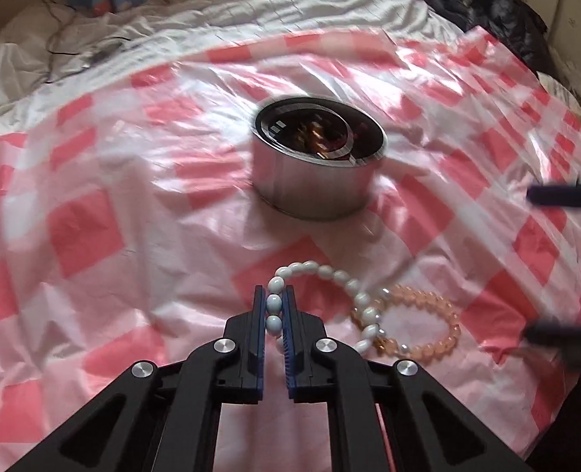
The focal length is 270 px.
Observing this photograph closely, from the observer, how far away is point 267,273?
0.154m

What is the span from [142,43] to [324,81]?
395mm

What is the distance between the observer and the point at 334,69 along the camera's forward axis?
30.4 centimetres

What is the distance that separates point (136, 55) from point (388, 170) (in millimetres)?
442

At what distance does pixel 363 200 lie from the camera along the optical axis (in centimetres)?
18.4

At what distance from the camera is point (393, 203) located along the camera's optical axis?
19.1 centimetres

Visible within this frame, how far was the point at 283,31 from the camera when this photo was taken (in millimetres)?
387

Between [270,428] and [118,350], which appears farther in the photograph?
[118,350]

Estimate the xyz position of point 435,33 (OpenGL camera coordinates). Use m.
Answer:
(0.474, 0.619, -0.550)

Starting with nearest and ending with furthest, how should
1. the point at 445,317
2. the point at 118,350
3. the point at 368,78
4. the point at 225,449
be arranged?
the point at 225,449 → the point at 118,350 → the point at 445,317 → the point at 368,78

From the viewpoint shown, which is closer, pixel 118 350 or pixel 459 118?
pixel 118 350

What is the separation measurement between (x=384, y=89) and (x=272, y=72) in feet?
0.468

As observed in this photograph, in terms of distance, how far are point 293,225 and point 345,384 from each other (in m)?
0.119

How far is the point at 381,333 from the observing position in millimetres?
143

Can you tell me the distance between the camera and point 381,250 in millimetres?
170

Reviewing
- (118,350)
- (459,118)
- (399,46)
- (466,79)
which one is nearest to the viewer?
(118,350)

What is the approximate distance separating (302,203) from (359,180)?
0.131 feet

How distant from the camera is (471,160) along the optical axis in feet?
0.758

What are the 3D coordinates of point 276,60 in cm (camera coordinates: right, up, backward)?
(-1.4, 23.8, -30.4)

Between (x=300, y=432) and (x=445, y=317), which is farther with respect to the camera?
(x=445, y=317)

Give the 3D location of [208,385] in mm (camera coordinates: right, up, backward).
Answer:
(-21, -41, -61)

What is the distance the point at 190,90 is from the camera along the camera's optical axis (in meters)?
0.254

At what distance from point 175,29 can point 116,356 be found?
619 millimetres
